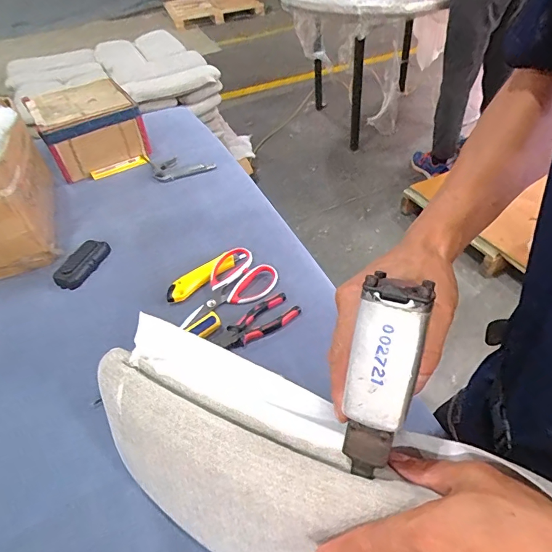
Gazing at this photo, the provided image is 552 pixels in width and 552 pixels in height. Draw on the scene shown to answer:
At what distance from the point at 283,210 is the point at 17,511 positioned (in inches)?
69.23

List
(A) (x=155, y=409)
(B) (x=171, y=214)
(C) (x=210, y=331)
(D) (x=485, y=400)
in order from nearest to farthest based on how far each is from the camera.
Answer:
(A) (x=155, y=409), (D) (x=485, y=400), (C) (x=210, y=331), (B) (x=171, y=214)

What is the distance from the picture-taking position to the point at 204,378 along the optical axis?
33.1 centimetres

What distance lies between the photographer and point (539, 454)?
0.32 meters

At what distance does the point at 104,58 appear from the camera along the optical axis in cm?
217.7

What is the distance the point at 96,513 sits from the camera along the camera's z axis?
18.14 inches

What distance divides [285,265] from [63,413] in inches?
15.66

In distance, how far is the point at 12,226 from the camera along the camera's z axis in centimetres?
68.6

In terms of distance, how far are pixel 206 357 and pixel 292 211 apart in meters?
1.77

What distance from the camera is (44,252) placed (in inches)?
29.33

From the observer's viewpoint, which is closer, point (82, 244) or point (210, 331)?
point (210, 331)

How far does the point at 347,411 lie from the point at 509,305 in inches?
24.74

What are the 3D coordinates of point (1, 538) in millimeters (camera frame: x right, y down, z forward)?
(-291, 279, 440)

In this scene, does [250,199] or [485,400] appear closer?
[485,400]

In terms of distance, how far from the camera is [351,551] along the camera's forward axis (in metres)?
0.27

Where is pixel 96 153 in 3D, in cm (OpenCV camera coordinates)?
(-41.8, -28.5, 96.7)

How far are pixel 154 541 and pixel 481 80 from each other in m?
2.30

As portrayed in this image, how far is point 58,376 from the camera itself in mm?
583

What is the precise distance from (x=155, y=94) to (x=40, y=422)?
5.900 ft

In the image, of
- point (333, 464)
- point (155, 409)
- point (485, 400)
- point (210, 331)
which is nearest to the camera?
point (333, 464)

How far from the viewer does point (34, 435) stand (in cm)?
53.0

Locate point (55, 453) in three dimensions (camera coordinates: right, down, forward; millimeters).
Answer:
(-273, 219, 513)

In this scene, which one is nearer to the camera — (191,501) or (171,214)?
(191,501)
